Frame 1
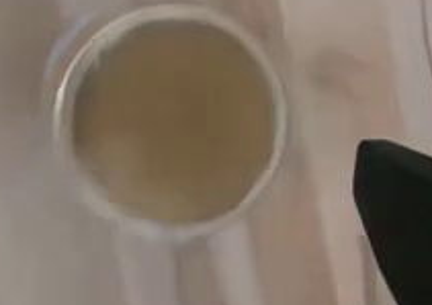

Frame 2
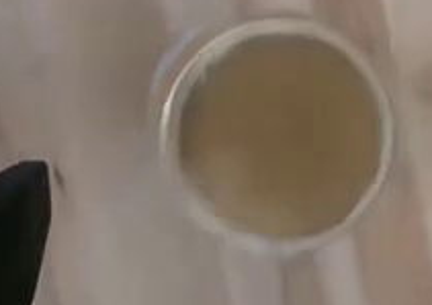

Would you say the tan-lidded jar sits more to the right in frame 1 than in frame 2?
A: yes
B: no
B
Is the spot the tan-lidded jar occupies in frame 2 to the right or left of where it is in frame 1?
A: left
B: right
B
